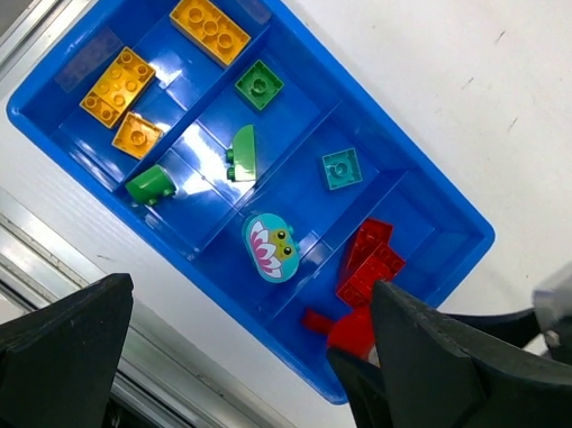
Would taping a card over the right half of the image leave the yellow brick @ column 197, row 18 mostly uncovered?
yes

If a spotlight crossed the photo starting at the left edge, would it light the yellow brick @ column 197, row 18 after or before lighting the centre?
before

